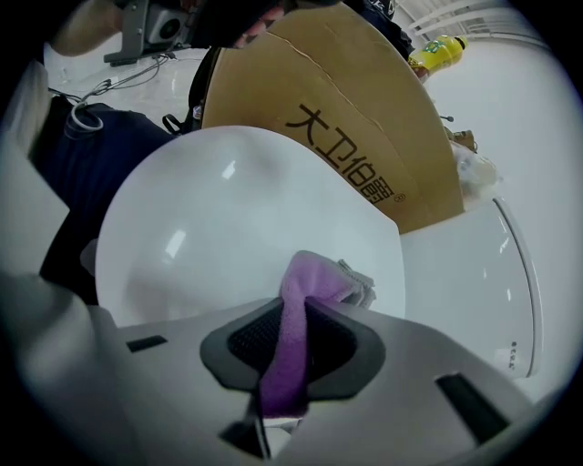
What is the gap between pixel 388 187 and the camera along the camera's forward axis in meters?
0.333

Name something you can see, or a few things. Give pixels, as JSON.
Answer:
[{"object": "cloth", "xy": [310, 274]}, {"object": "lid", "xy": [219, 218]}]

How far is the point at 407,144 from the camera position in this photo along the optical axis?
22.3 centimetres

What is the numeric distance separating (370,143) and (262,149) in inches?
9.94

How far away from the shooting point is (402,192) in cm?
33.0

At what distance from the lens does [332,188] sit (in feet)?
0.746

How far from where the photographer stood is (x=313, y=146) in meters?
0.303

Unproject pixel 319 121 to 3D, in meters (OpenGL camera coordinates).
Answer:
(0.055, 0.241, -0.249)

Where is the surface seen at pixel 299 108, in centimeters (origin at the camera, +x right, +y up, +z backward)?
(1.1, 26.3, -23.4)

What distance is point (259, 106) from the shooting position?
0.789ft

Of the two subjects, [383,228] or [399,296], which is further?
[383,228]

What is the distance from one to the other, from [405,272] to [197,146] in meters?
0.443

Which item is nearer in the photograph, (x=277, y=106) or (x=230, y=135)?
(x=230, y=135)

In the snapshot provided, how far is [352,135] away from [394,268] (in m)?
0.300

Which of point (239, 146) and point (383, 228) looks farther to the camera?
point (383, 228)

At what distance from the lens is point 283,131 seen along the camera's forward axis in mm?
285

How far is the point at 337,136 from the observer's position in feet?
0.881

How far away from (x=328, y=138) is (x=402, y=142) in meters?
0.169
